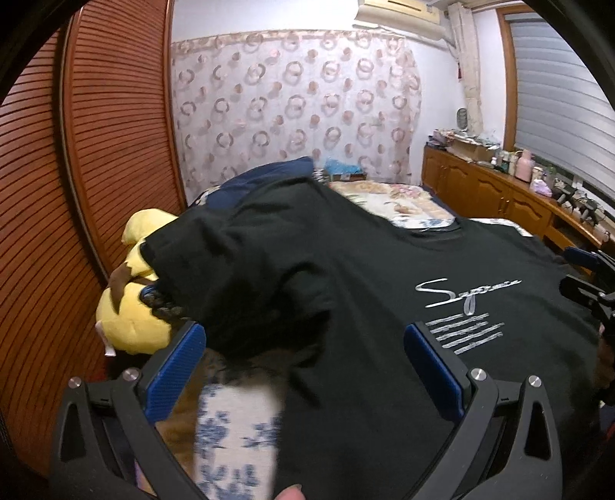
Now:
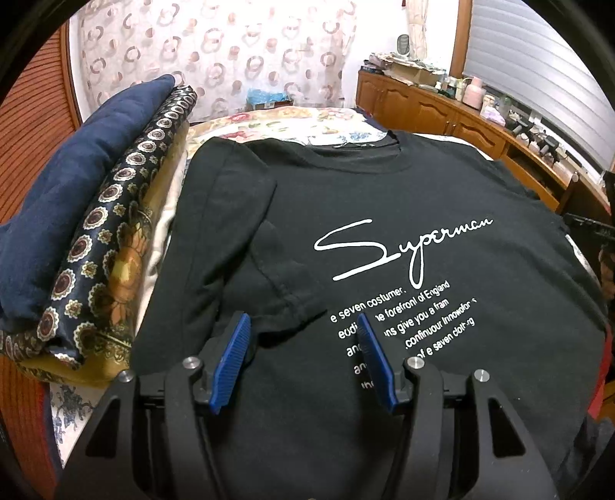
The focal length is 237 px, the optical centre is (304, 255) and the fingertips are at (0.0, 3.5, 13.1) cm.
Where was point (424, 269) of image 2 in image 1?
[473, 306]
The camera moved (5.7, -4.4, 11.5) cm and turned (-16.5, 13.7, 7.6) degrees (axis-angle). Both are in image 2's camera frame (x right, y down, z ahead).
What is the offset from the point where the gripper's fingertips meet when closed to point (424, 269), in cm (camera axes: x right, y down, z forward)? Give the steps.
Match in image 1: (473, 306)
Lens distortion: too large to triangulate
Estimated depth ~ 15.3 cm
Right of the camera ~ 8.5 cm
Down from the camera ~ 1.0 cm
Offset = (right, down, depth) - fingertips = (8.5, 1.0, 15.3) - (0.0, 3.5, 13.1) = (8.5, -2.5, 2.2) cm
Would closing now pinch that exact spot? no
